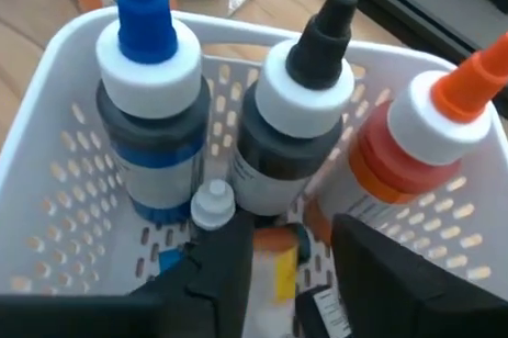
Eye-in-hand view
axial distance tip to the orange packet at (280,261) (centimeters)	4.2
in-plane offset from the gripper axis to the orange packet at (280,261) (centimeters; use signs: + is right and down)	[-0.4, 4.4]
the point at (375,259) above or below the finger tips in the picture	below
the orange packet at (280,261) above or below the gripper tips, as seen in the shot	below
